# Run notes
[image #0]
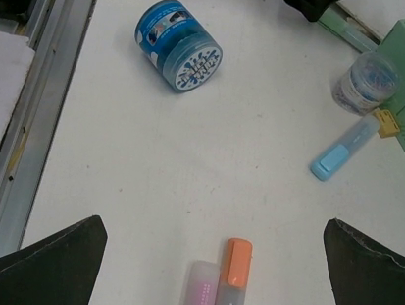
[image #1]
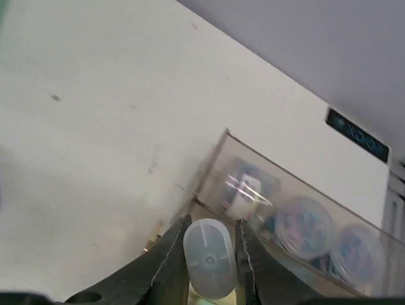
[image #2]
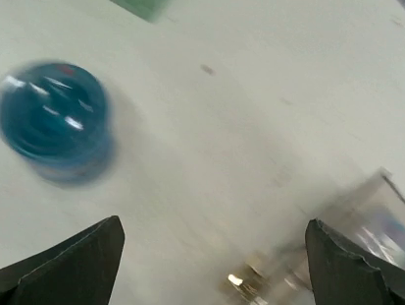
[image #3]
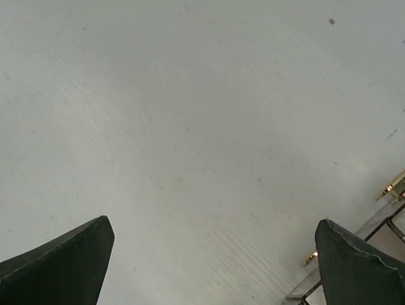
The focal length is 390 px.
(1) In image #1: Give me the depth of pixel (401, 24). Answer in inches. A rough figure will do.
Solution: 17 inches
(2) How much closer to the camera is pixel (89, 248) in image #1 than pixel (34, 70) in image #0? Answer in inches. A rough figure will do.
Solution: 4 inches
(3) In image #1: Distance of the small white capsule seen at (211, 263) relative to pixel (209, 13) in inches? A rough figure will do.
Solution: 18 inches
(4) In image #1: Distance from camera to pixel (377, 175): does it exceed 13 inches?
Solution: Yes
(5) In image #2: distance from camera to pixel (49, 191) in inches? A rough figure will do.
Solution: 11 inches
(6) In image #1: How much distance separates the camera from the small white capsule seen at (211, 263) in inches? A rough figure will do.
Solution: 4 inches
